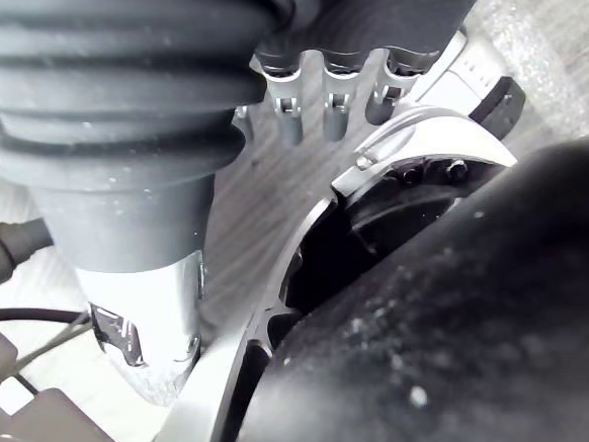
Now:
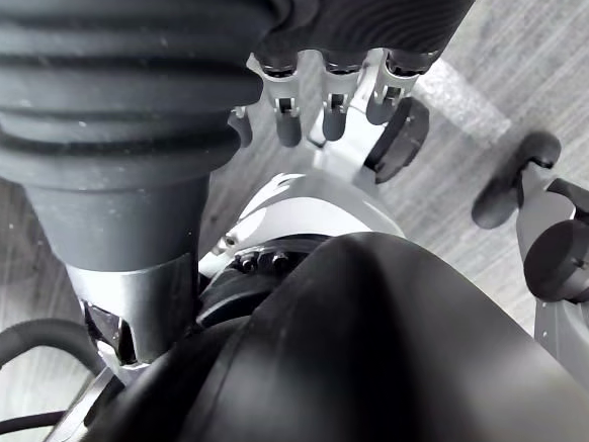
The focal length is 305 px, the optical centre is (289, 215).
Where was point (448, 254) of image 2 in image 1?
hidden
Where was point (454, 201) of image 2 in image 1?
hidden
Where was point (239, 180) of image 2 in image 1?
hidden
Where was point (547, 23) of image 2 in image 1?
out of view
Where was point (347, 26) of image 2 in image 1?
on the gripper
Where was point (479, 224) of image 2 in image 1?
hidden
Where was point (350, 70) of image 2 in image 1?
on the gripper
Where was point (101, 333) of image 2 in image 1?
on the gripper
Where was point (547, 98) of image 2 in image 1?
out of view
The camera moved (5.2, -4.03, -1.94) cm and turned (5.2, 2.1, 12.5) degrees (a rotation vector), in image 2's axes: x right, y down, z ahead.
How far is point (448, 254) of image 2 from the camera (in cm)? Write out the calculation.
In image 1: hidden, so can't triangulate
Depth by eye ≈ 65.8 cm
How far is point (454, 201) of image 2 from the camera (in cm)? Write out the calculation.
In image 1: hidden, so can't triangulate
Depth by eye ≈ 61.2 cm
